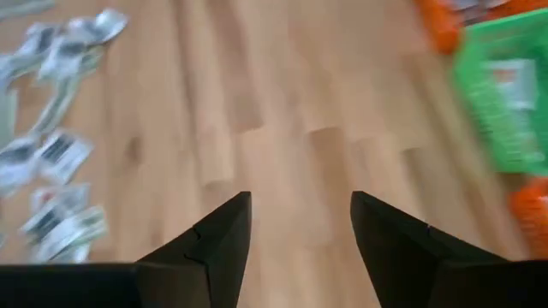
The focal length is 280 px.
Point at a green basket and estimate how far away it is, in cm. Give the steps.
Location: (510, 38)
Edge pixels: (500, 19), (500, 170)
Apparent size = 170 − 19 = 151 px
Real size ≈ 14.6 cm
Distance = focal length × real size / apparent size = 280 × 14.6 / 151 = 27.1 cm
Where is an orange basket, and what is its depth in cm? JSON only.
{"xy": [443, 25], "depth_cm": 29.3}
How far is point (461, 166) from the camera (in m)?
0.286
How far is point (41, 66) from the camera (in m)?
0.350
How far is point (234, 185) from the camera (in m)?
0.296
